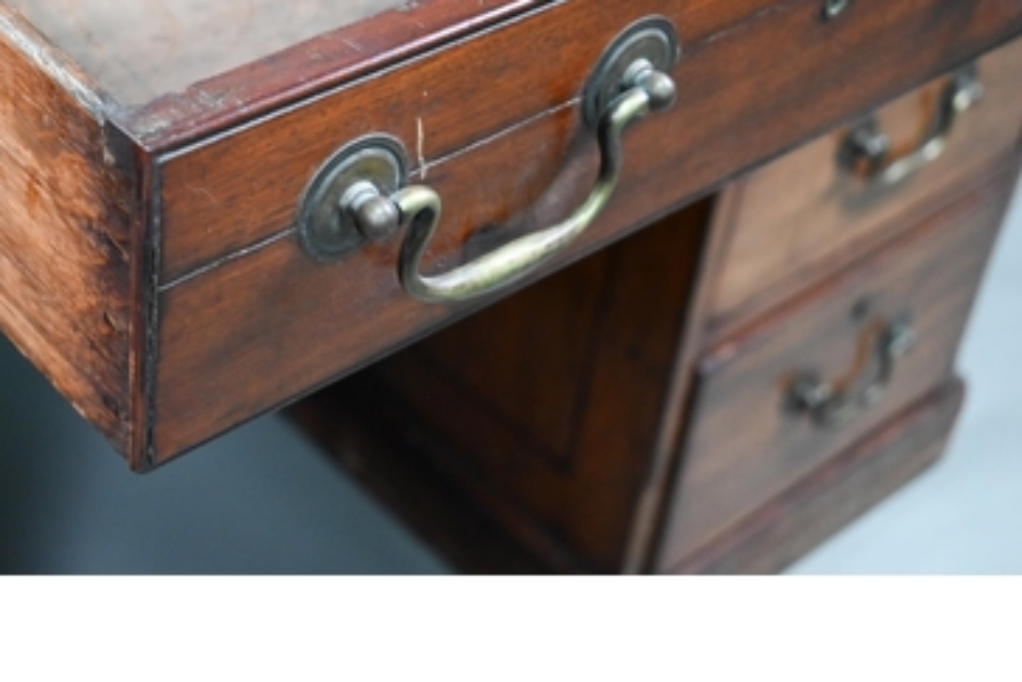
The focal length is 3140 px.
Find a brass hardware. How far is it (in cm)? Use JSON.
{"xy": [419, 206], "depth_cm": 86.0}
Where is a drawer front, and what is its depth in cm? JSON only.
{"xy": [826, 371], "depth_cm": 129.0}
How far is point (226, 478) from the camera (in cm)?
137.5
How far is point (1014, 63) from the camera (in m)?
1.267
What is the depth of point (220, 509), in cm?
135.4
